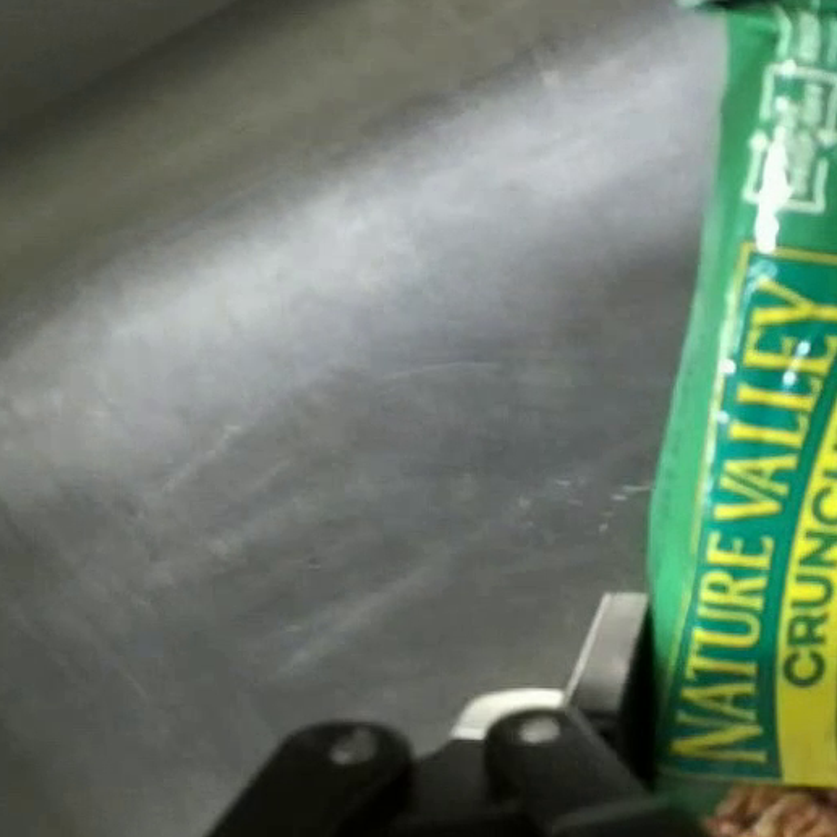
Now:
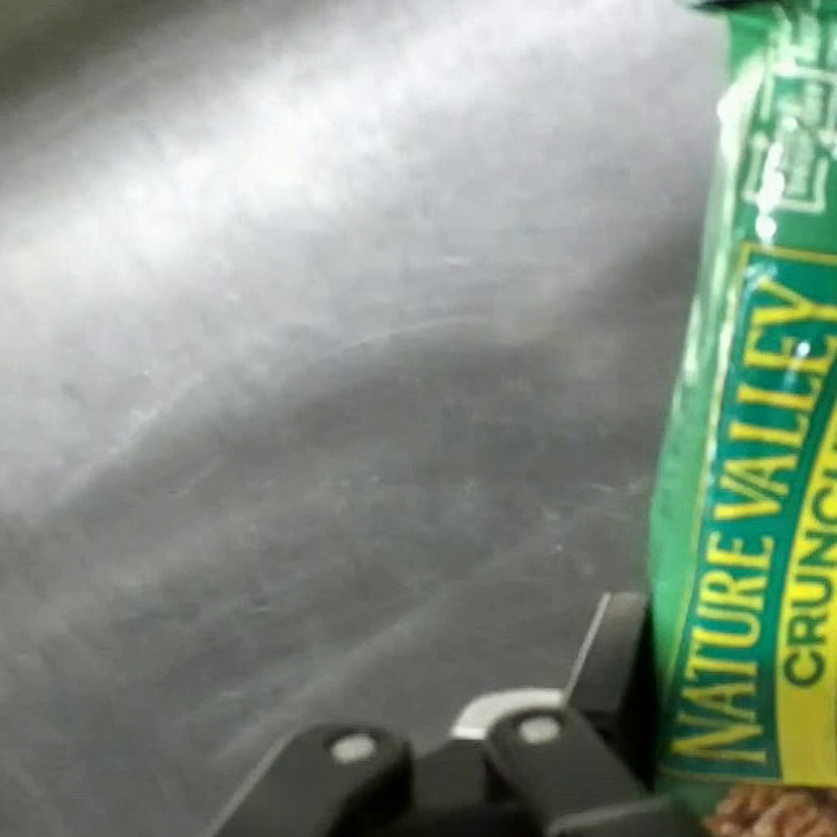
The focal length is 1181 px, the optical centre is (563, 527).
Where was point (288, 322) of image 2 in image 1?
[339, 364]
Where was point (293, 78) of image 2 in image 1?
[345, 199]
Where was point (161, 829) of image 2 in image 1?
[238, 729]
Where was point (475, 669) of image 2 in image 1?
[470, 610]
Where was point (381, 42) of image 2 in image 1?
[406, 177]
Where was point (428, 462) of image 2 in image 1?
[437, 462]
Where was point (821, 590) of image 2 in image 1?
moved
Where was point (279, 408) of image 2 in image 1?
[331, 424]
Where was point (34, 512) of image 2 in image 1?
[152, 496]
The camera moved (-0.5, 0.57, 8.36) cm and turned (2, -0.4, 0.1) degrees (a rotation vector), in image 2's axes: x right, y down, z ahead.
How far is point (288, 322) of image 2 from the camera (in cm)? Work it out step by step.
Same point in image 1: (339, 364)
Lens distortion: small
Without the rotation = (339, 364) rotated by (-2, 0.4, -0.1) degrees = (348, 406)
Shift in y = 406 - 322 = 84 px
Pixels from centre = 406 - 527 = -121 px
Depth = (focal length * move down - pixels from centre * move ahead) / shift = (1181 * 0.57 - (-121) * 8.36) / 84 = (673.17 - (-1011.56)) / 84 = 1684.73 / 84 = 20.1 cm
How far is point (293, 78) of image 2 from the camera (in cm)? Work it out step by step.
Same point in image 1: (345, 199)
Lens distortion: small
Without the rotation = (345, 199) rotated by (-2, 0.4, -0.1) degrees = (355, 244)
Shift in y = 244 - 78 = 166 px
Pixels from centre = 244 - 527 = -283 px
Depth = (focal length * move down - pixels from centre * move ahead) / shift = (1181 * 0.57 - (-283) * 8.36) / 166 = (673.17 - (-2365.88)) / 166 = 3039.05 / 166 = 18.3 cm
